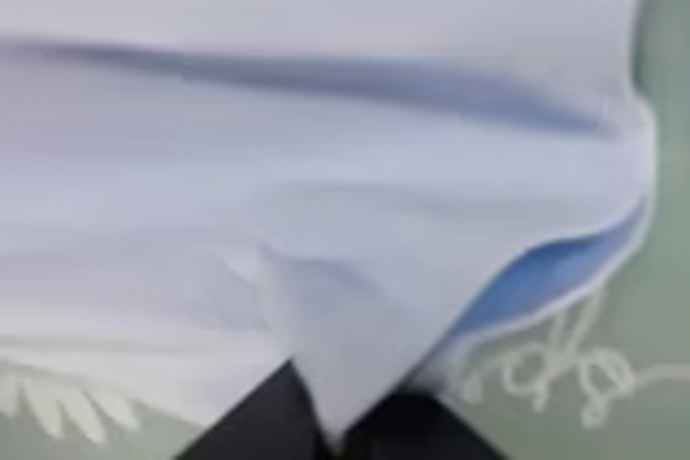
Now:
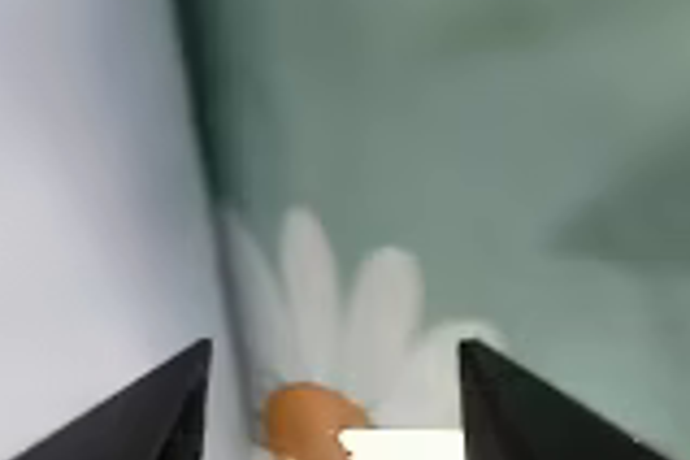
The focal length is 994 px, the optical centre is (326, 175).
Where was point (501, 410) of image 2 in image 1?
on the gripper
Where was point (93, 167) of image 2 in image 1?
out of view
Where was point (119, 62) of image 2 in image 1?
out of view
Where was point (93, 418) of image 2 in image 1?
on the gripper
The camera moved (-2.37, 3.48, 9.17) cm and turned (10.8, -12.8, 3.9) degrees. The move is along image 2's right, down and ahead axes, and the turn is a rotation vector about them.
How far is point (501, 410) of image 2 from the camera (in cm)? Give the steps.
Match in image 1: it moves with the camera, so can't triangulate
Depth by eye ≈ 16.4 cm
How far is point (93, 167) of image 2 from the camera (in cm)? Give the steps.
Match in image 1: out of view, so can't triangulate
Depth by eye ≈ 23.0 cm
